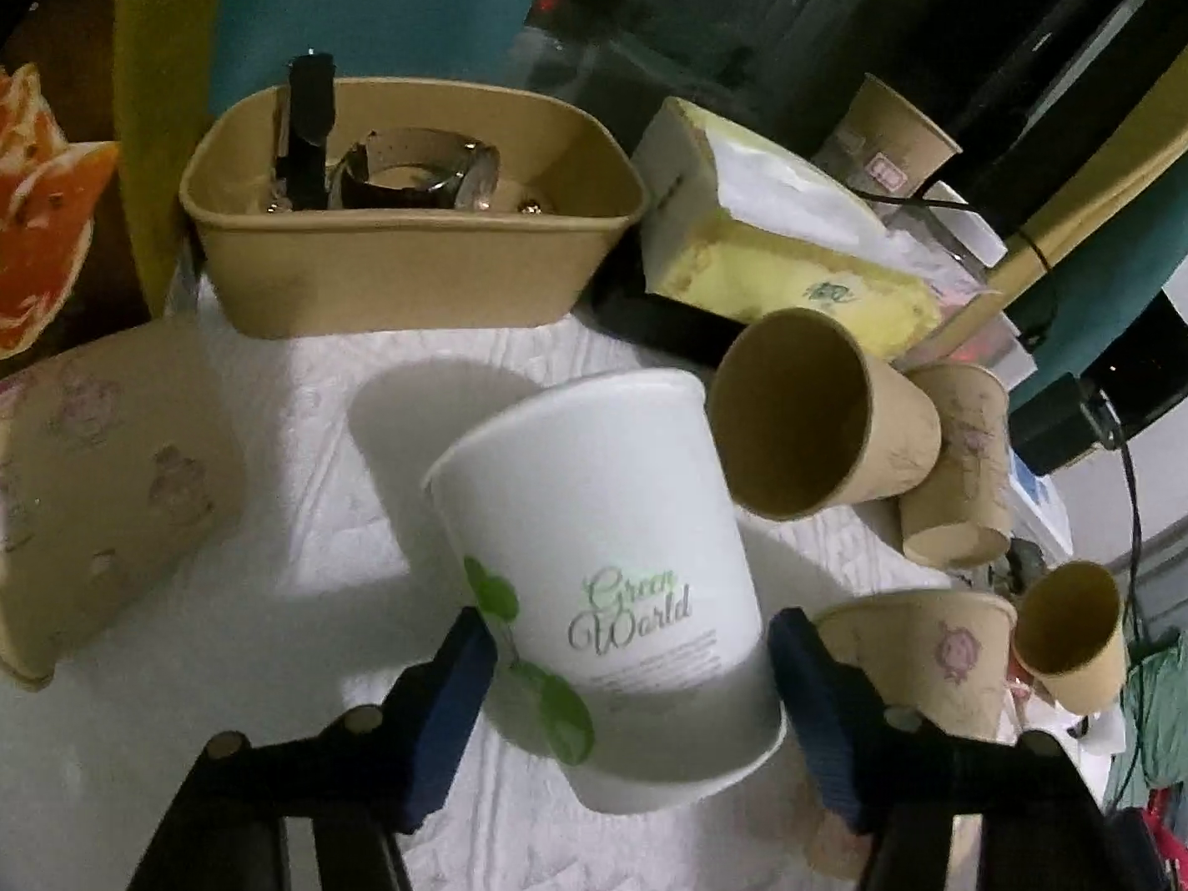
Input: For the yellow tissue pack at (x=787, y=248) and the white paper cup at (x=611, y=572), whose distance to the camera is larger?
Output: The yellow tissue pack
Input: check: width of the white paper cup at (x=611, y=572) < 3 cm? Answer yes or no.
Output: No
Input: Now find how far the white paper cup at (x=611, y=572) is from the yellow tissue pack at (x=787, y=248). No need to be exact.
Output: 13 cm
